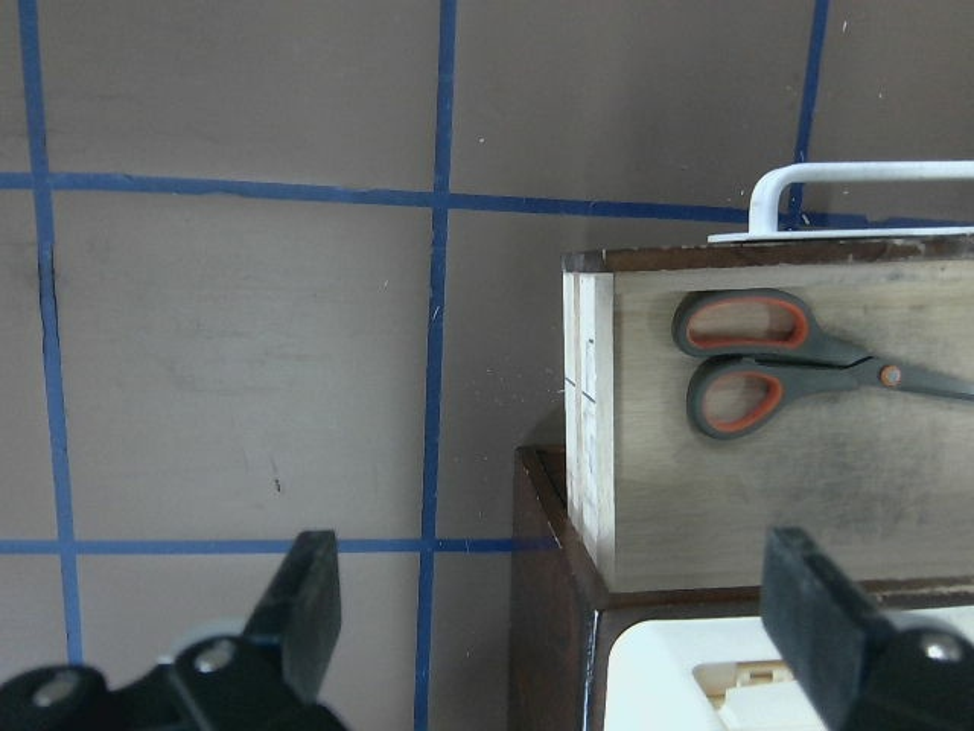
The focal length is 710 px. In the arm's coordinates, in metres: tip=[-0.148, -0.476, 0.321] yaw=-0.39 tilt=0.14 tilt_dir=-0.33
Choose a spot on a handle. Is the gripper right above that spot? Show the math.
Handle: pixel (735, 395)
Going straight down, the gripper lands at: (460, 328)
Offset right in the image ≈ 0.135 m
Offset up in the image ≈ -0.021 m
Image right, in the arm's axes = (cos(yaw), sin(yaw)) = (cos(-0.39), sin(-0.39)) = (0.925, -0.380)
Image up, in the arm's axes = (-sin(yaw), cos(yaw)) = (0.380, 0.925)
Move = offset right · image right + offset up · image up = 0.135 · (0.925, -0.380) + (-0.021) · (0.380, 0.925) = (0.117, -0.071) m
Goal = tip + move = (-0.148, -0.476) + (0.117, -0.071) = (-0.031, -0.547) m
Distance to move = √(0.117² + (-0.071)²) = 0.137 m
Lined up (within 0.02 m)? 0.137 ≥ 0.02, so no
